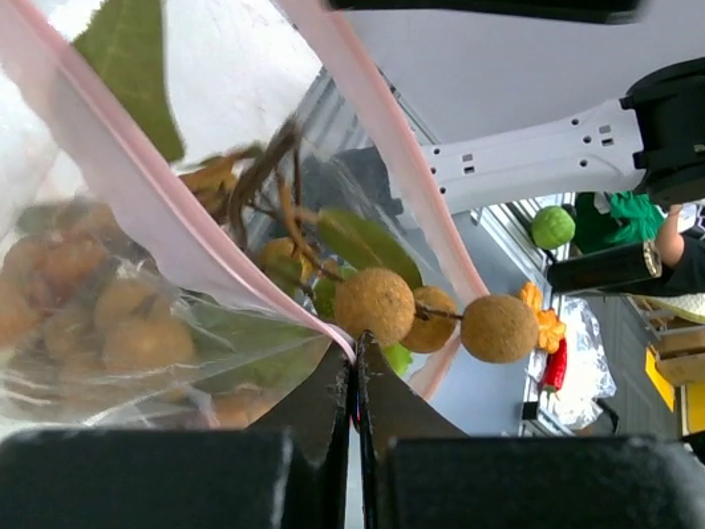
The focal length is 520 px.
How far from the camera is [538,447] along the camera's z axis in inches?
1.28

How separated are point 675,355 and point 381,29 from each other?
3.757m

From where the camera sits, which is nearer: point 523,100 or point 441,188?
point 441,188

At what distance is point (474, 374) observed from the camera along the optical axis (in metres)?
0.709

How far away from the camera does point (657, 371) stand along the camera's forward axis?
3.589 meters

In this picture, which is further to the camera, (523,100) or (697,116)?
(523,100)

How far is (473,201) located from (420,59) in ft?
1.117

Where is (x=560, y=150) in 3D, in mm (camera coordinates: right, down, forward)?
(162, -89, 398)

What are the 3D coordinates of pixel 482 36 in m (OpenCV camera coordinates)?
(0.161, -0.282, 0.634)

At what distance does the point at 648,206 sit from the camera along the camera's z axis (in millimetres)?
1210

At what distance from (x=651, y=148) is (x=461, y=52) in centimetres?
35.2

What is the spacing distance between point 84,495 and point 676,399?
4.500 m

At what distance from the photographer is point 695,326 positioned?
3.573m

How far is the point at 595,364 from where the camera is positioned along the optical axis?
1088 mm

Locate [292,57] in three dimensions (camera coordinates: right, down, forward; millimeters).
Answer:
(-72, -250, 623)

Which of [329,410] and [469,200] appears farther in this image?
[469,200]

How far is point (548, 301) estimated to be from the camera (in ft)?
3.000

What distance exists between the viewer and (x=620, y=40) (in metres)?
0.566

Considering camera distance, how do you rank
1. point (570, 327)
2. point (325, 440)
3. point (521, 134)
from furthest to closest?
point (570, 327)
point (521, 134)
point (325, 440)

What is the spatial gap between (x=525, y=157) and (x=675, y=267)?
1.270 metres

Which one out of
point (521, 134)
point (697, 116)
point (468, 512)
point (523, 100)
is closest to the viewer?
point (468, 512)

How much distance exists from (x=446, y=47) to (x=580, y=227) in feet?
2.586

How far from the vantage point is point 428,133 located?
778mm
